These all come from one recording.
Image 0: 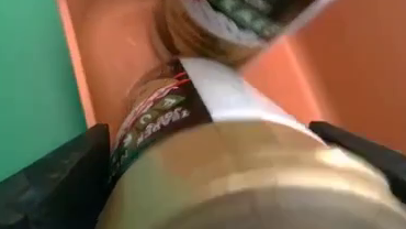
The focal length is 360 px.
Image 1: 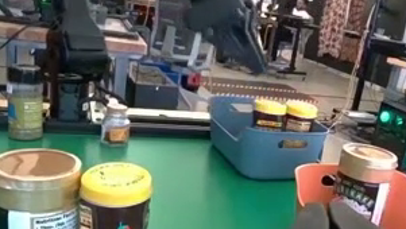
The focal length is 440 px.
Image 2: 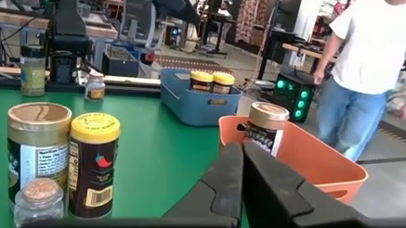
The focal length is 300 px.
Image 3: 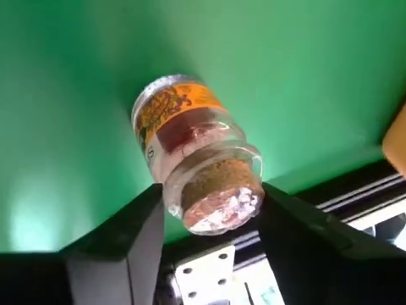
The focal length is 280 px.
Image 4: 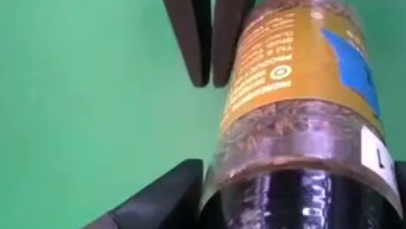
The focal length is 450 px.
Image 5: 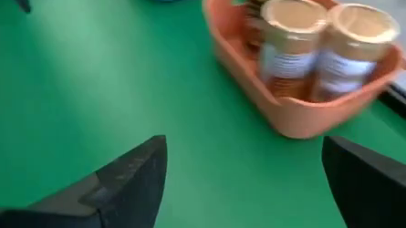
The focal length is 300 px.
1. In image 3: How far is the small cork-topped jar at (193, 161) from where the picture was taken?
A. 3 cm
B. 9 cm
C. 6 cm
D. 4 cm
B.
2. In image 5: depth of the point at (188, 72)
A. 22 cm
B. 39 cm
B.
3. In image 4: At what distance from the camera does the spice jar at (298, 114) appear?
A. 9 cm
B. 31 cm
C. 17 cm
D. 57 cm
A.
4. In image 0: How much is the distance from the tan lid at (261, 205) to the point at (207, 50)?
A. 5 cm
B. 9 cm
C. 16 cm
B.
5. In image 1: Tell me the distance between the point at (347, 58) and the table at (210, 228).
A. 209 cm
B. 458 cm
B.
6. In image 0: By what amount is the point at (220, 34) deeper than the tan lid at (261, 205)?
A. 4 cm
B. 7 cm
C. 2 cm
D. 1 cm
B.
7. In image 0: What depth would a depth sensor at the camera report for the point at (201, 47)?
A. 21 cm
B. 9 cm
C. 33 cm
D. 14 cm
D.
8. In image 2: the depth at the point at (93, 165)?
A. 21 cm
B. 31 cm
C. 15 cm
B.
